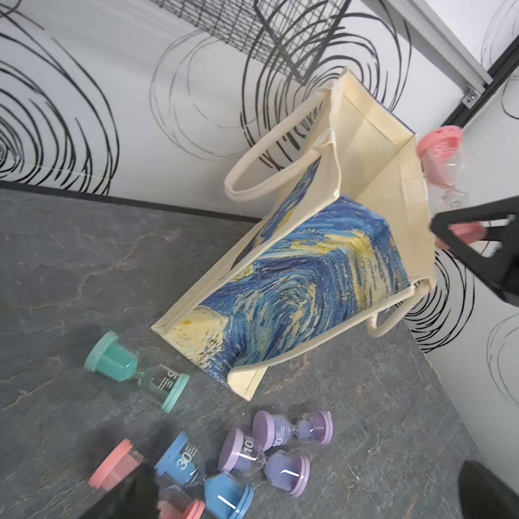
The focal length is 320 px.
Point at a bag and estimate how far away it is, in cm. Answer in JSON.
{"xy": [333, 258], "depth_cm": 33.7}
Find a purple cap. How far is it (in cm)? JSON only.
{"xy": [231, 449], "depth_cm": 35.6}
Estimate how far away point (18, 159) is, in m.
0.44
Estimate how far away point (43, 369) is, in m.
0.33
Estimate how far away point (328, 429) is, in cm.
43.7
